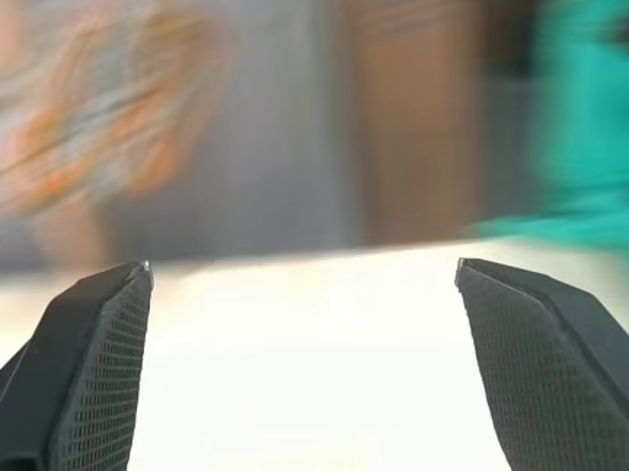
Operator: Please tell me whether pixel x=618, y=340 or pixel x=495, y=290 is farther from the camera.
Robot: Pixel x=495, y=290.
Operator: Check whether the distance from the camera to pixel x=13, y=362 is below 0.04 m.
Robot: Nope.
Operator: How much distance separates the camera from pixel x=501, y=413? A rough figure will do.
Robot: Around 0.09 m.
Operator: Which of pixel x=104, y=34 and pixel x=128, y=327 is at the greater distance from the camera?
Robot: Pixel x=104, y=34.
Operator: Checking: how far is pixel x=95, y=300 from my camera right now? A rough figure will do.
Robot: Around 0.08 m.
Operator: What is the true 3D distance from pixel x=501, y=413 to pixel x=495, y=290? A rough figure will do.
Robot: Around 0.02 m.
